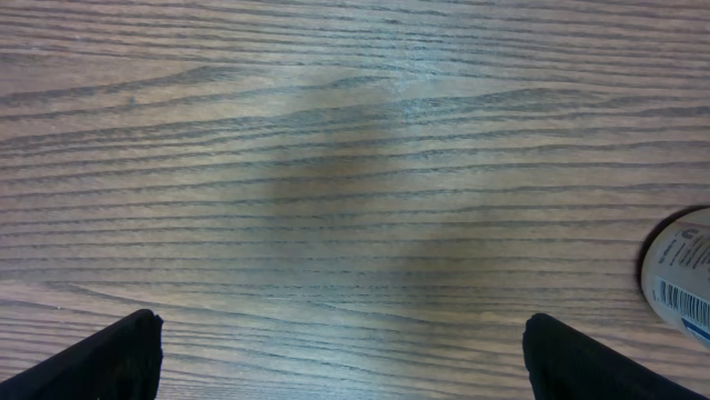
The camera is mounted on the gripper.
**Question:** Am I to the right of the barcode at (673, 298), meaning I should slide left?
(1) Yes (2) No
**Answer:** 2

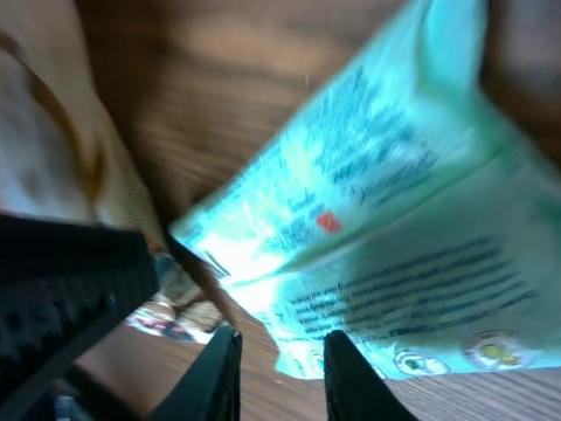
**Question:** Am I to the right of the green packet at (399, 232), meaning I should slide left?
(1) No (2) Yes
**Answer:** 1

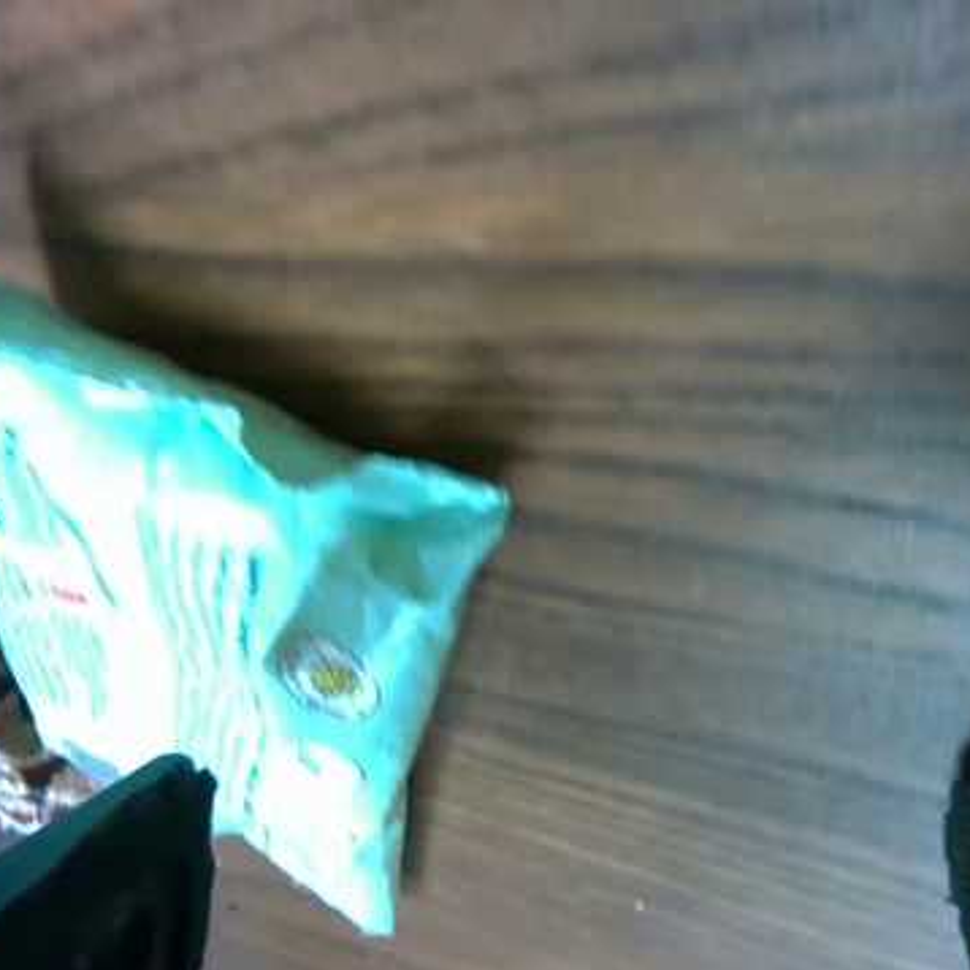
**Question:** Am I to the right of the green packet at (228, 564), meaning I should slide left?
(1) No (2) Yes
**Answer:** 2

